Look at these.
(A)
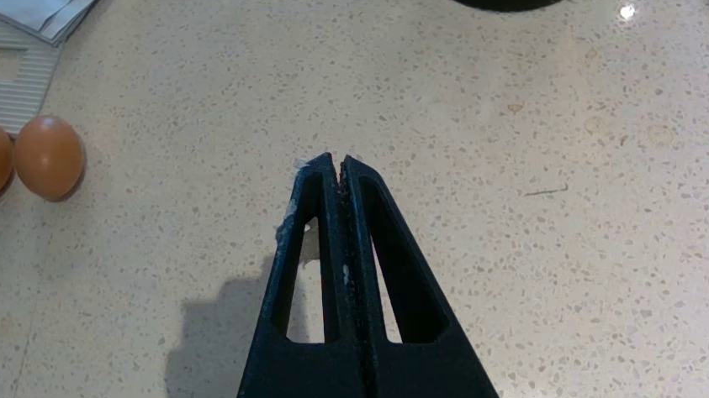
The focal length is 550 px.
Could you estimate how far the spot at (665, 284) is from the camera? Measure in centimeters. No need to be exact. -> Depth: 32 cm.
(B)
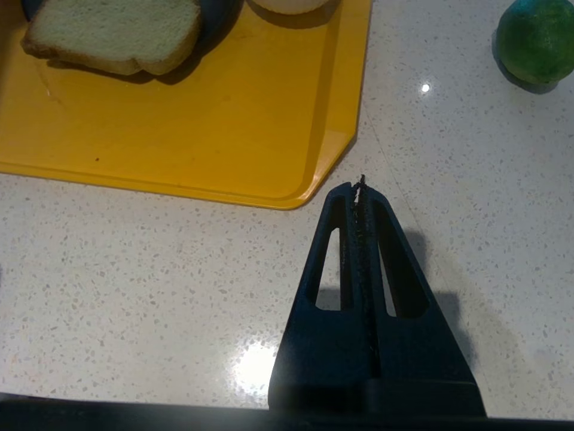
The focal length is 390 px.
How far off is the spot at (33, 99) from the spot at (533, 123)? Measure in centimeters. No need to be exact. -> It's about 44 cm.
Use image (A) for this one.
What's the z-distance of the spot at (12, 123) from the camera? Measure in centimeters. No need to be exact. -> About 38 cm from the camera.
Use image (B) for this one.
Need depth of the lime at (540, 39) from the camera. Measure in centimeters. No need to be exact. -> About 29 cm.
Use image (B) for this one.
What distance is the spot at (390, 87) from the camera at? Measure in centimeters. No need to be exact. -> 35 cm from the camera.
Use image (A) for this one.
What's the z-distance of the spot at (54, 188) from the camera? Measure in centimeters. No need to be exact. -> Maybe 34 cm.
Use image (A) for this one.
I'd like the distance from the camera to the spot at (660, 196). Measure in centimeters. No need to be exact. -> 34 cm, roughly.
